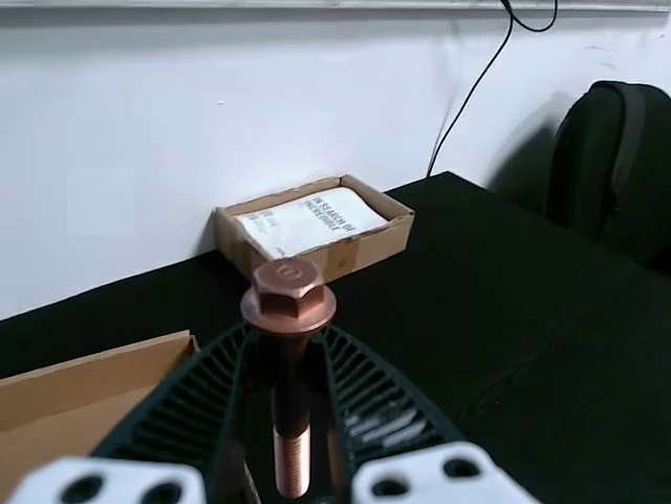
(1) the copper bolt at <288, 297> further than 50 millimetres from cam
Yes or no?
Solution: Yes.
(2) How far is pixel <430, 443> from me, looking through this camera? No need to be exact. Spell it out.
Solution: Eighty-two millimetres.
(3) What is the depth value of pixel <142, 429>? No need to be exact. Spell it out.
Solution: Eighty-five millimetres.
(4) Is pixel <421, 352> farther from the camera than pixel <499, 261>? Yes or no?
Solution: No.
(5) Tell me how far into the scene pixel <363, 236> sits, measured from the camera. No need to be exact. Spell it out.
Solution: Four hundred seventy-five millimetres.
